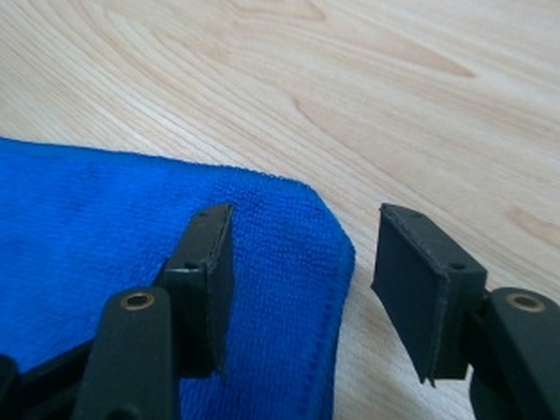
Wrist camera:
depth diff pixel x=478, y=105 - the blue cloth seen at x=72, y=264: 4 centimetres.
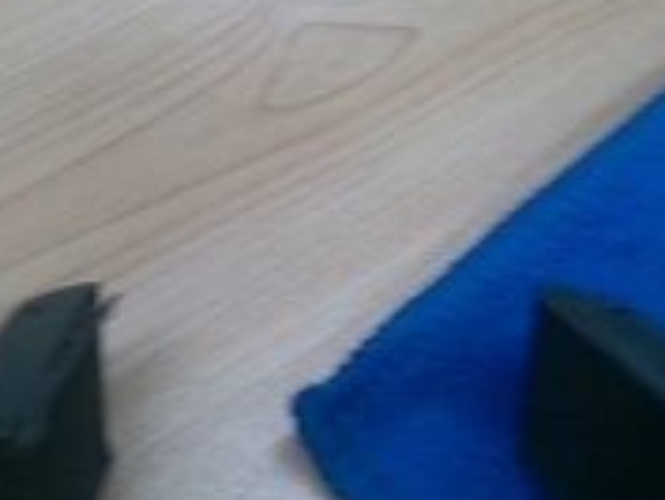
depth diff pixel x=31, y=1 - pixel x=167, y=362: 3 centimetres.
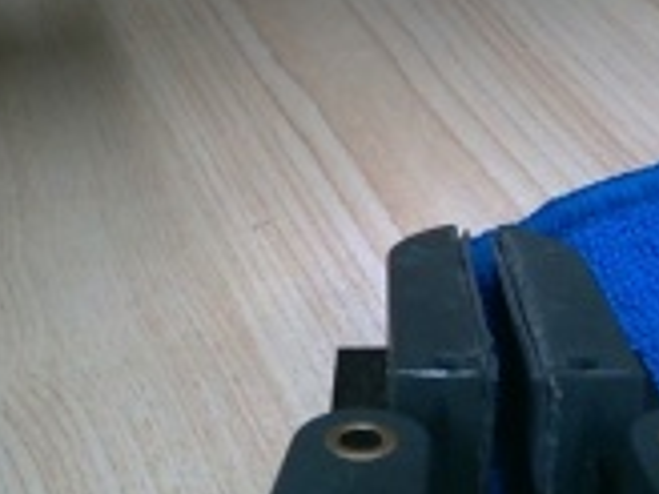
depth diff pixel x=255, y=146 - pixel x=391, y=475: 9 centimetres.
